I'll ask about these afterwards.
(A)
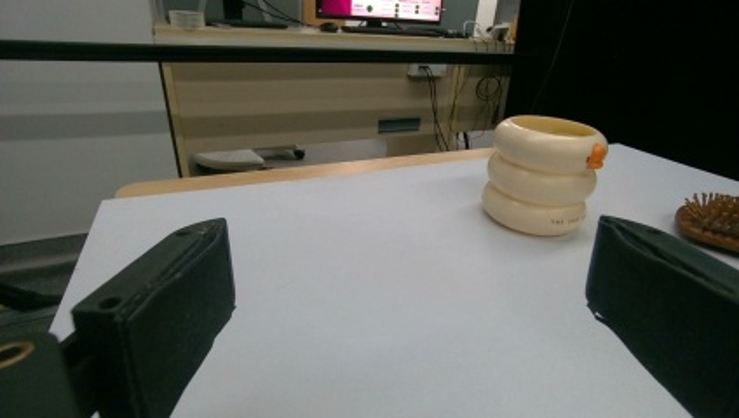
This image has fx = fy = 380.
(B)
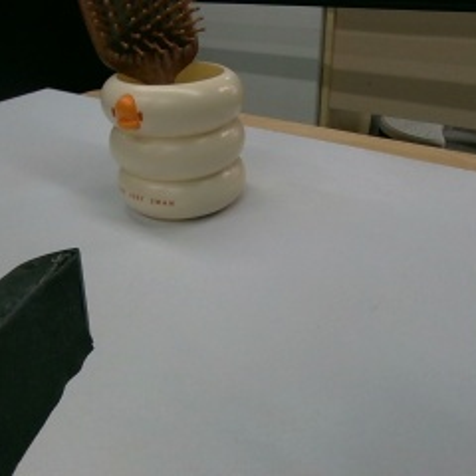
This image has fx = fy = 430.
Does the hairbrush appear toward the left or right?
Left.
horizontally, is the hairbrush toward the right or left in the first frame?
Right.
